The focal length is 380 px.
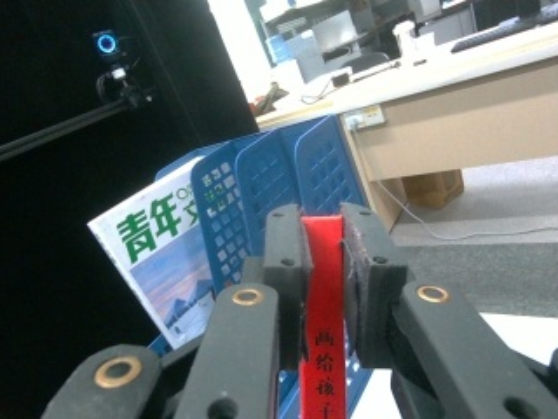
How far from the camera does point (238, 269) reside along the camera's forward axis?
507 millimetres

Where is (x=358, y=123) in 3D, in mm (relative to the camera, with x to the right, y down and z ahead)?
(341, -370, 1621)

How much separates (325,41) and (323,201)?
5.293m

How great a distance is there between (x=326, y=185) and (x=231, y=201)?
0.165m

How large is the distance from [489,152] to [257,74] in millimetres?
3873

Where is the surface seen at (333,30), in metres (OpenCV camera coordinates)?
(0.734, -2.380, 5.025)

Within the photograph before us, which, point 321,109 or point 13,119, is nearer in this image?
point 13,119

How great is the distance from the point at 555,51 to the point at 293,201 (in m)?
1.180

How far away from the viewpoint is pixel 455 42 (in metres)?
1.637

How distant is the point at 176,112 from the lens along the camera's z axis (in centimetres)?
149.5

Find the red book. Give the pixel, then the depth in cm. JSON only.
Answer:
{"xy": [321, 336], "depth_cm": 10.2}

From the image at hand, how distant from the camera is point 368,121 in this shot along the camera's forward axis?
5.223 feet

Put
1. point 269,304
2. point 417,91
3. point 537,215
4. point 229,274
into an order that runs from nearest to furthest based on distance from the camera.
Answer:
point 269,304 < point 229,274 < point 417,91 < point 537,215

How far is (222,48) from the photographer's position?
1363mm

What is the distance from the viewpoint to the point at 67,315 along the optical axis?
119.8cm

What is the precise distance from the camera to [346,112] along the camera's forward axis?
1625mm

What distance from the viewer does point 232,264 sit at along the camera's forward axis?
1.643 feet

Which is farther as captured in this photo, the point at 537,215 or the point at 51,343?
the point at 537,215
